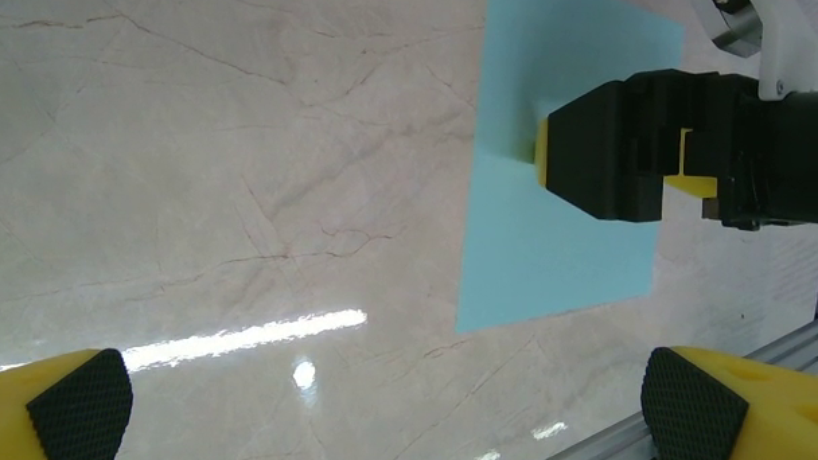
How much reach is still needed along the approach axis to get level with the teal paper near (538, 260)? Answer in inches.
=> 7.1 in
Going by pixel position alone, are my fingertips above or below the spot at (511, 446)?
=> above
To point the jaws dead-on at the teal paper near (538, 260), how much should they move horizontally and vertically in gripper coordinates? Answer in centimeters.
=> right: 9.0 cm and down: 10.3 cm
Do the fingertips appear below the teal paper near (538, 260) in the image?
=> yes
